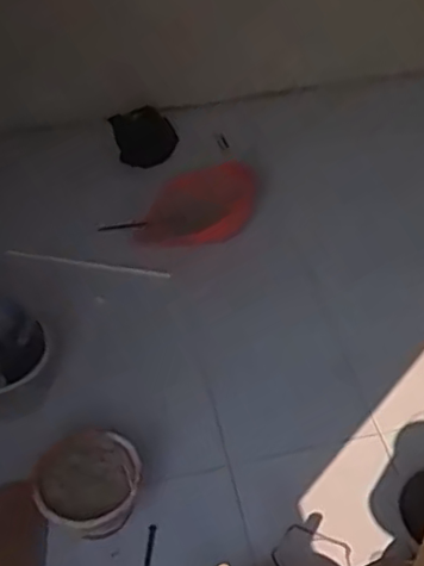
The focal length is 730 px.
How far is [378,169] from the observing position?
253.8 centimetres

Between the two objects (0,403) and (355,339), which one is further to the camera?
(355,339)

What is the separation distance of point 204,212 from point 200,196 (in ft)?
0.173

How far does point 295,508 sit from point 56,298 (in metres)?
0.959

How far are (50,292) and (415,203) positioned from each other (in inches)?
48.71

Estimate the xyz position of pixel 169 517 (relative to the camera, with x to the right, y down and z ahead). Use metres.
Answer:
(-0.097, 0.541, 1.669)

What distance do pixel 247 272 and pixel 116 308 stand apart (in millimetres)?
411

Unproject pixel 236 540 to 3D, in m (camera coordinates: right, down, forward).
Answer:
(0.055, 0.577, 1.618)

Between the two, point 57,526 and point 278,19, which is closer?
point 57,526

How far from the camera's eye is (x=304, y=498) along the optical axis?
5.517 ft

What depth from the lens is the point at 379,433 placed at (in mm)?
1795

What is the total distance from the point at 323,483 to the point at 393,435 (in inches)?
8.62

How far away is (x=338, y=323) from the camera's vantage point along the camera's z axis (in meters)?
2.242

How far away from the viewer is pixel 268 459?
1.792 meters

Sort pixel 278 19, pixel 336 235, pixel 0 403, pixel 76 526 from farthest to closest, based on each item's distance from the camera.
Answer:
pixel 336 235
pixel 278 19
pixel 0 403
pixel 76 526

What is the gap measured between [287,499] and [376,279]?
0.917 metres

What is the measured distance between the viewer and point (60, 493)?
1.562 meters

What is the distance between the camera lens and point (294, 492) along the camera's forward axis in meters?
1.702

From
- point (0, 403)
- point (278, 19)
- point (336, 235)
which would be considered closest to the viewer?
point (0, 403)

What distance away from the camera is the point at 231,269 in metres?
2.234

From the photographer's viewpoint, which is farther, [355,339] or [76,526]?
[355,339]

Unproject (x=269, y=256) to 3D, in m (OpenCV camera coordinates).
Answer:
(0.180, -0.081, 2.270)

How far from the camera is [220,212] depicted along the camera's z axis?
2.252 m
